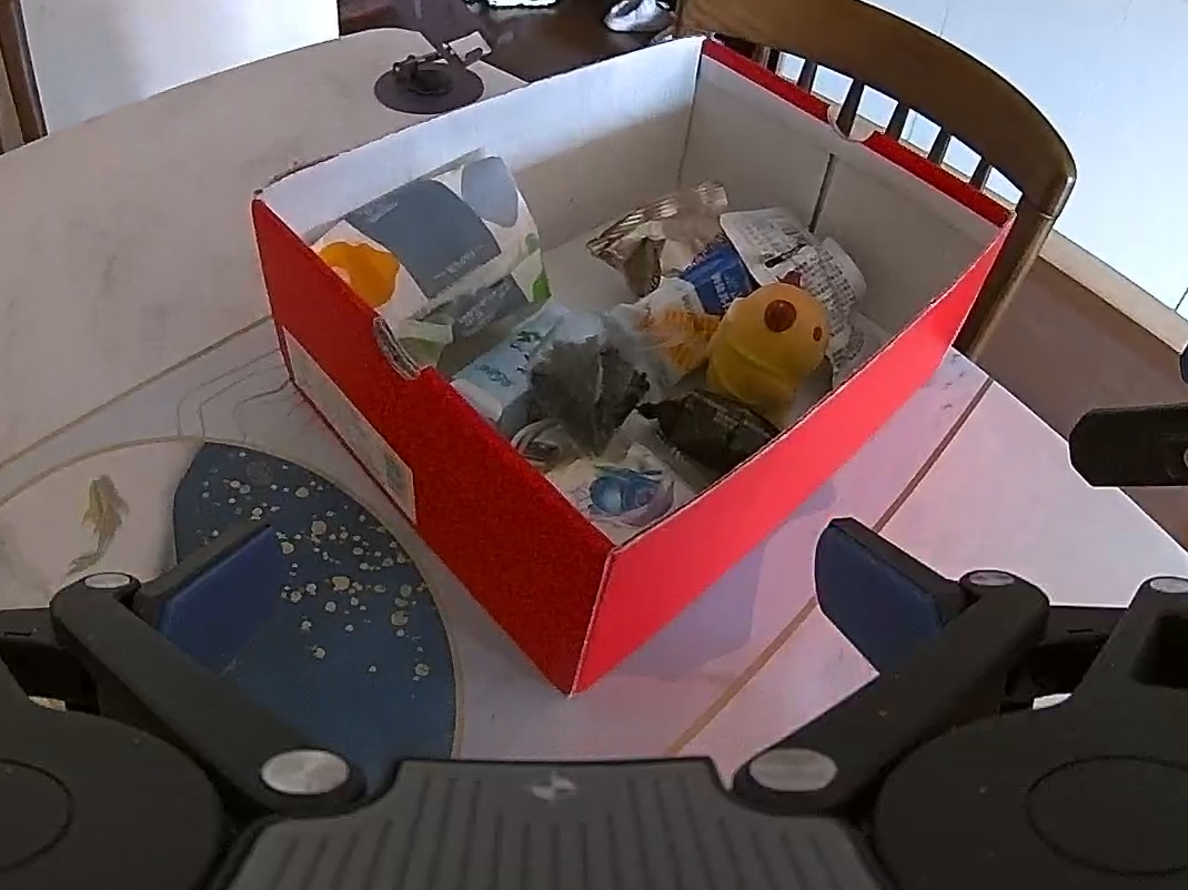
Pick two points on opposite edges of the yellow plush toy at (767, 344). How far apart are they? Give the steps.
True size ≈ 4.7 cm
Opposite edges: (721, 319), (814, 371)
Size in the image = sqrt((814 - 721)^2 + (371 - 319)^2) = 107 px
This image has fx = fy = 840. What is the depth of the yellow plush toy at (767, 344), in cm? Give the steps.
Distance from the camera = focal length * true size / size in the image = 840 * 4.7 / 107 = 36.9 cm
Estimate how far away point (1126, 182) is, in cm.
154.1
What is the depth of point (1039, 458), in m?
0.385
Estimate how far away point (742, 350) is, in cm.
34.9
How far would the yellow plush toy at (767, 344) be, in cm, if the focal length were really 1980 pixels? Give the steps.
Distance from the camera = focal length * true size / size in the image = 1980 * 4.7 / 107 = 87.0 cm
